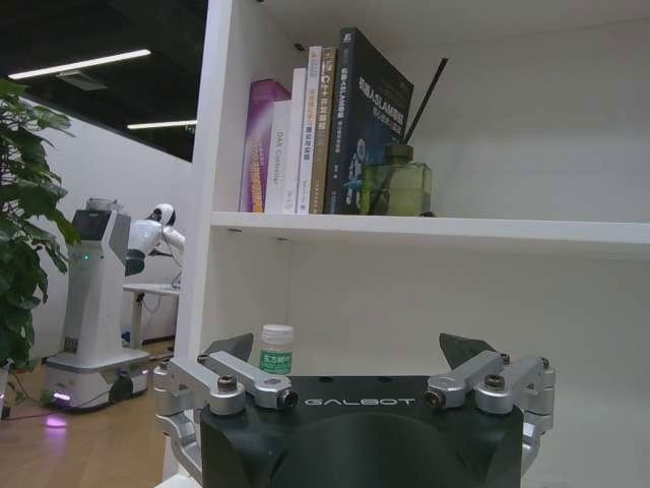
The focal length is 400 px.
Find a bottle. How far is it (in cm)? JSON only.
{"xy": [276, 351], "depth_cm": 49.5}
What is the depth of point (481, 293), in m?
0.61
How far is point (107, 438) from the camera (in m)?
2.14
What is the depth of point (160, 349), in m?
4.10
